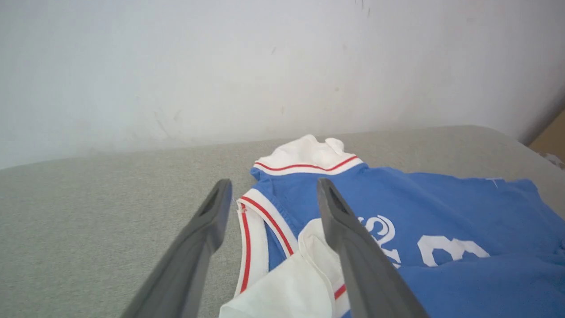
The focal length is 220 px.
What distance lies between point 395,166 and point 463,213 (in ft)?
0.367

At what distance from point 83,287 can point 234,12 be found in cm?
41.9

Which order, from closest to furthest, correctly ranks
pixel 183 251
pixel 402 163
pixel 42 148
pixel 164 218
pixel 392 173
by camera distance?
1. pixel 183 251
2. pixel 164 218
3. pixel 392 173
4. pixel 402 163
5. pixel 42 148

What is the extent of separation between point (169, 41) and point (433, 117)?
2.360 feet

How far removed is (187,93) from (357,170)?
0.357m

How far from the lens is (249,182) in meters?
0.313

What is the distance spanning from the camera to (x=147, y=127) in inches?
18.56

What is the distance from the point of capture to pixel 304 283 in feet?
0.626

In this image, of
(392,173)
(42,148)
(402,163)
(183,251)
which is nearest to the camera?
(183,251)

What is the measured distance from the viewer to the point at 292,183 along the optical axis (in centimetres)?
29.6

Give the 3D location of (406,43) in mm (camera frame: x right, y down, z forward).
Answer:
(274, -257, 474)

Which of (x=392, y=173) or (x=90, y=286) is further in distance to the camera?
(x=392, y=173)

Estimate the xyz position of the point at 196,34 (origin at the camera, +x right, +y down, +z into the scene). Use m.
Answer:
(-0.150, -0.218, 0.373)

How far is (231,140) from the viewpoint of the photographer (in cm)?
54.0

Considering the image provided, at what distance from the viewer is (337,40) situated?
437 millimetres

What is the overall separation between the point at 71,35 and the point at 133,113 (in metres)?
0.157

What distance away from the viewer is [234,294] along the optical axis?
0.655 feet

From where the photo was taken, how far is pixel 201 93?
44.7 centimetres

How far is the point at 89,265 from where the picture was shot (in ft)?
0.694

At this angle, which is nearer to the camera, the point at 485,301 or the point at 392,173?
the point at 485,301

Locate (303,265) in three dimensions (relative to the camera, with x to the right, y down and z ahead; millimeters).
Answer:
(19, 99, 206)

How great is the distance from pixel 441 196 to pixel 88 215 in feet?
1.515

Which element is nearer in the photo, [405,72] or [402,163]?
[402,163]
